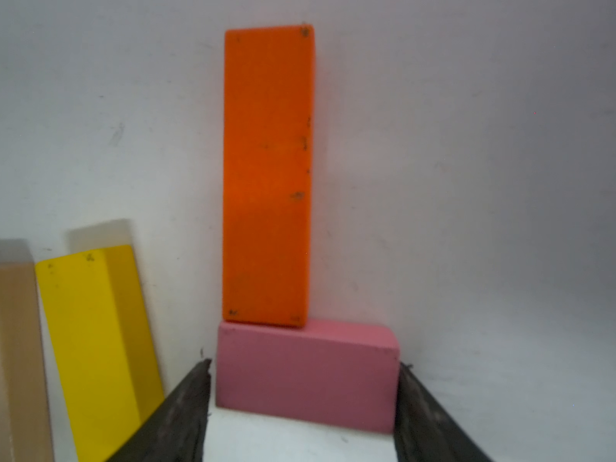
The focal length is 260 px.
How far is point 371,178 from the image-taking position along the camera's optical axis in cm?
8.8

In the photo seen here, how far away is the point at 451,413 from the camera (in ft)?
0.306

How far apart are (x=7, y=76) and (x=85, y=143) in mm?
38

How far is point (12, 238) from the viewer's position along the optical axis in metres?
0.093

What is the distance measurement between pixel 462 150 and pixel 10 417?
0.606 ft

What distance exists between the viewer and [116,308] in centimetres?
8.4

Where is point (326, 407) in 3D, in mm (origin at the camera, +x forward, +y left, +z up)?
(82, -5, -52)

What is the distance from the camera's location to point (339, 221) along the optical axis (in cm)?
9.0

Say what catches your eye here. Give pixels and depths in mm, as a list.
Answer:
- short pink block (305, 376): 81 mm
- orange bar (265, 175): 79 mm

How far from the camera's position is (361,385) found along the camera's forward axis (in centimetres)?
8.1

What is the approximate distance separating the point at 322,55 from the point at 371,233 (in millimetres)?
57

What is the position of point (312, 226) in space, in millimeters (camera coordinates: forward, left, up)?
(90, -1, 2)

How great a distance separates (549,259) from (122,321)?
5.65 inches

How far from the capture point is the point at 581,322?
90 millimetres

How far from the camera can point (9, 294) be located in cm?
8.8
